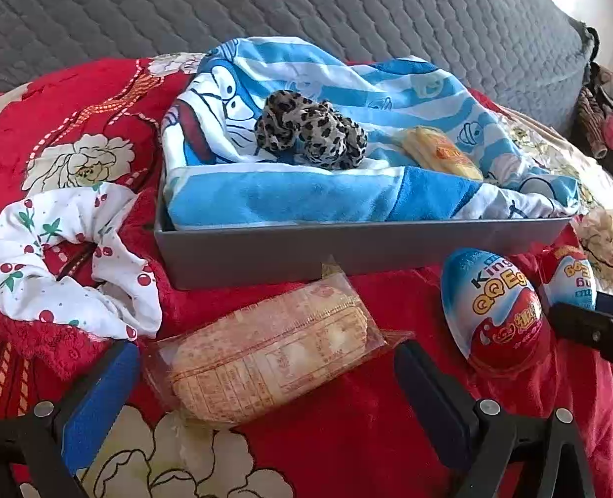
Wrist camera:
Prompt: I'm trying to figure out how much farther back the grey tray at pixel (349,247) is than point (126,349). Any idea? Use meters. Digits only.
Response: 0.053

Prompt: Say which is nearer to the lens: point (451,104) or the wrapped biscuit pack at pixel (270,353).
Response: wrapped biscuit pack at pixel (270,353)

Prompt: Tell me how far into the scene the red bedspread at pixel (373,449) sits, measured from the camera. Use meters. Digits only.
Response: 0.099

